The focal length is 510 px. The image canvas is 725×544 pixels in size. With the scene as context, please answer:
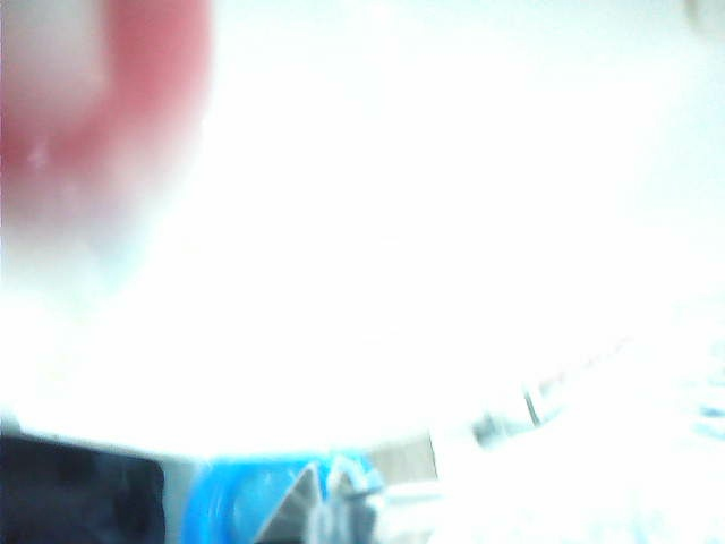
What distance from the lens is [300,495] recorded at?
86mm
